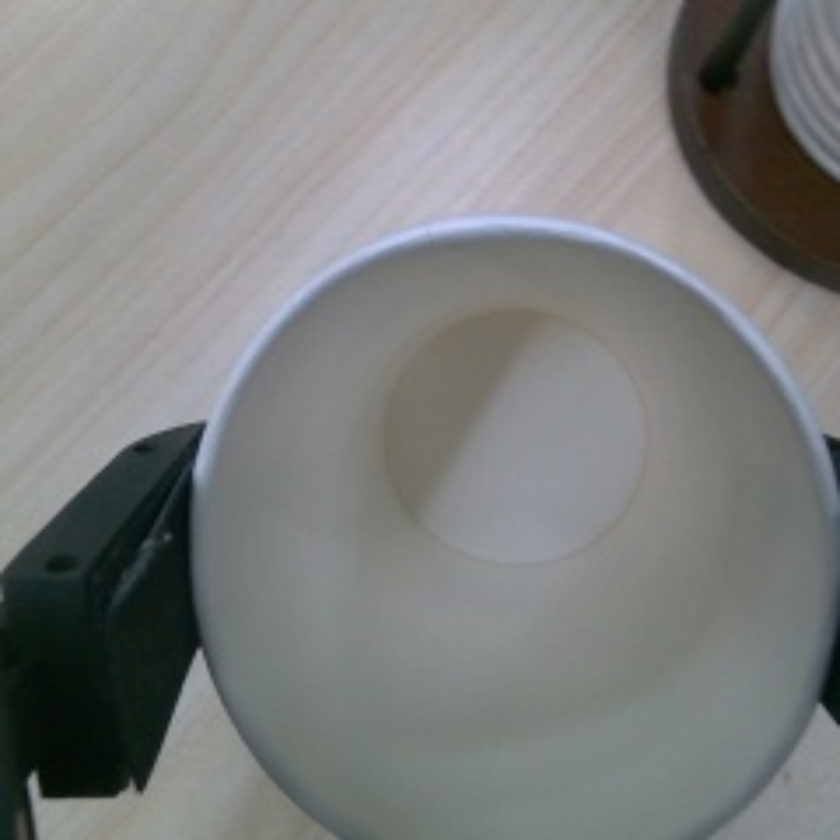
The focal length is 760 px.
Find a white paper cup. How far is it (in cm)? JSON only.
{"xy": [512, 540], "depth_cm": 12.6}
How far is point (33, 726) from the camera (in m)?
0.07
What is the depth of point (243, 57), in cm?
18.2
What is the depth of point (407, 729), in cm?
9.0
